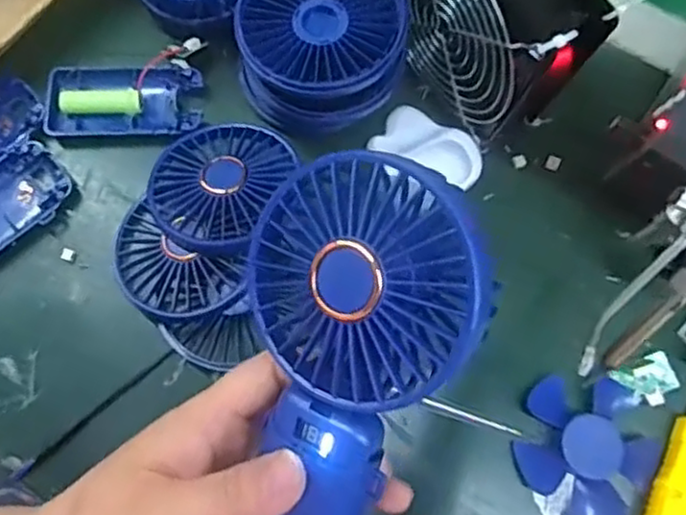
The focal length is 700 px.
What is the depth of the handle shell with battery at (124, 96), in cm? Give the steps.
Endpoints: (46, 96), (203, 94)
Actual size ≈ 9.6 cm
Size in pixels = √((203 − 46)² + (96 − 94)²) = 157 px
Distance = focal length × actual size ÷ size in pixels = 700 × 9.6 ÷ 157 = 42.8 cm
